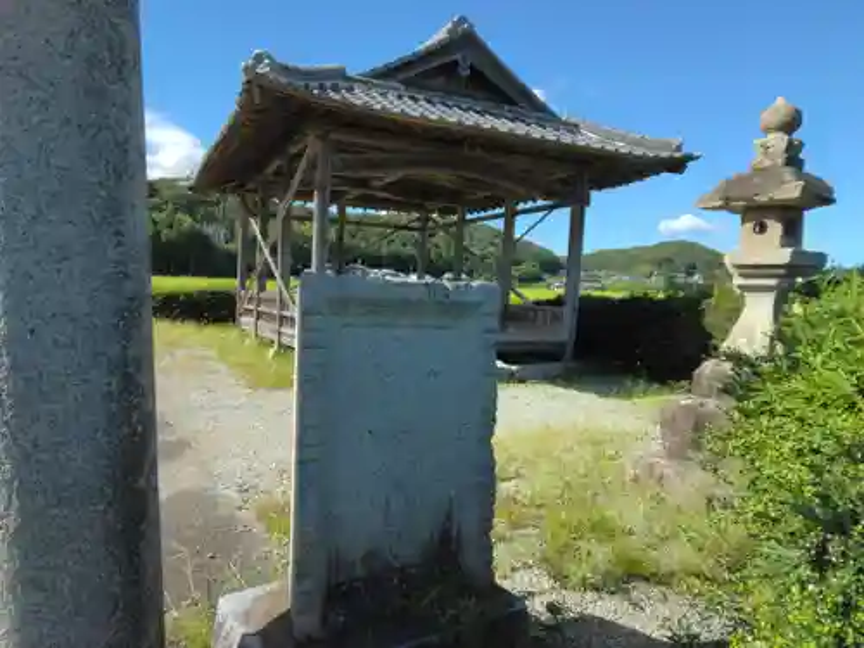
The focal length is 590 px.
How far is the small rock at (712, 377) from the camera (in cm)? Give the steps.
Endpoints: (692, 377), (732, 377)
Real size: about 27.4 cm
Size in pixels = 732 - 692 = 40 px
Depth = focal length * real size / size in pixels = 590 * 27.4 / 40 = 404.1 cm
